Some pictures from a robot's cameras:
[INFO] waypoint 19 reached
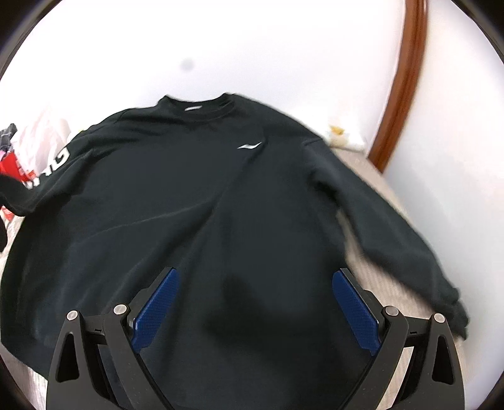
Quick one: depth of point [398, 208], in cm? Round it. approx. 31 cm
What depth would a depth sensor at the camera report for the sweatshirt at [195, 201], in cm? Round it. approx. 25 cm
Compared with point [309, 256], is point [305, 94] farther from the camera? yep
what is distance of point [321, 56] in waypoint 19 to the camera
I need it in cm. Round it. approx. 36 cm
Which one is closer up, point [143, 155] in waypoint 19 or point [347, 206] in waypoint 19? point [347, 206] in waypoint 19
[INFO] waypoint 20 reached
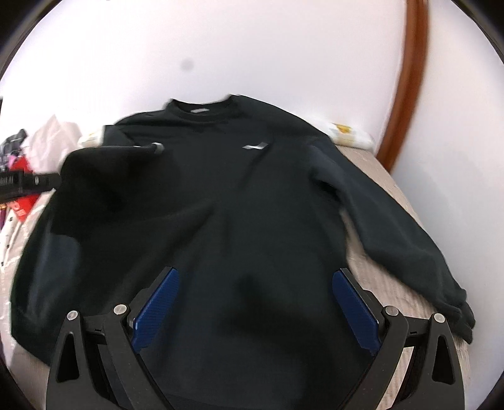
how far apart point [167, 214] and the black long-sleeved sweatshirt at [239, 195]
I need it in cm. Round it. approx. 11 cm
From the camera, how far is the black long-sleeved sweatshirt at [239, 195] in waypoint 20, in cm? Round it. approx. 28 cm
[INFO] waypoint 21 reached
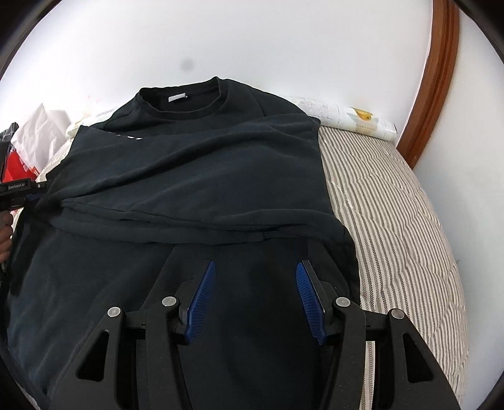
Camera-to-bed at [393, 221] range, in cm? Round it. approx. 22 cm
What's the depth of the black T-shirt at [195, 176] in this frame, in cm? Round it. approx. 21 cm
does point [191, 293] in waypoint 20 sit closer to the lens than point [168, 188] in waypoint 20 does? yep
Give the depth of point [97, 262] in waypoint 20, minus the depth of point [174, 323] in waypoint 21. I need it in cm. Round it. 11 cm
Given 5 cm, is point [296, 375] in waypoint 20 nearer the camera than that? nope
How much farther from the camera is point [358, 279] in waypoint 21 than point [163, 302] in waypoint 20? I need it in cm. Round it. 7 cm
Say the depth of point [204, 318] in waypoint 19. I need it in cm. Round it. approx. 15 cm
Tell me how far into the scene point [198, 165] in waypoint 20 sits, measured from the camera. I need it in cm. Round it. approx. 32 cm
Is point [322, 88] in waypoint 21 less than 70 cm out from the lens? yep
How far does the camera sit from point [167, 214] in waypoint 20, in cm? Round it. approx. 24 cm
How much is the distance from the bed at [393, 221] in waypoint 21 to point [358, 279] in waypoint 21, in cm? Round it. approx. 12 cm
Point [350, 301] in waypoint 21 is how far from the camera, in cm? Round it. approx. 7 cm
